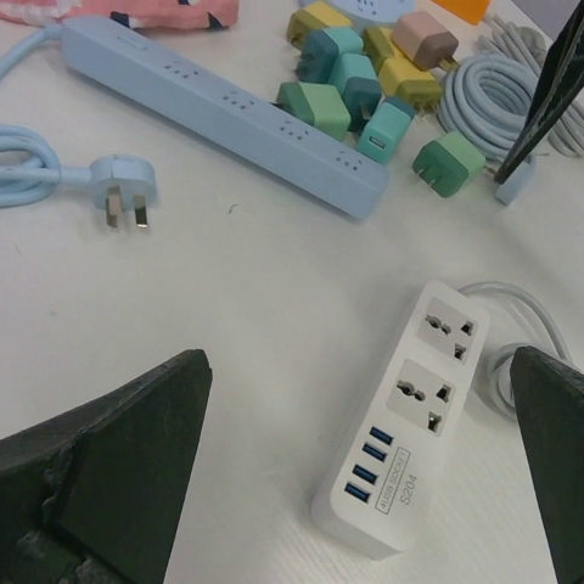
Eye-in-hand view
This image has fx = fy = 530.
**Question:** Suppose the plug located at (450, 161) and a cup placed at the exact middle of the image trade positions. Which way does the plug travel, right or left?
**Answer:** Left.

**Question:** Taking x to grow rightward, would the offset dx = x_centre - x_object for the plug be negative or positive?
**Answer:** Negative.

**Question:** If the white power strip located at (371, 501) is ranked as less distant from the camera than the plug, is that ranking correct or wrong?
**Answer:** Correct.

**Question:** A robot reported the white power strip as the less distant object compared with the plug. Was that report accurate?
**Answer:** Yes.

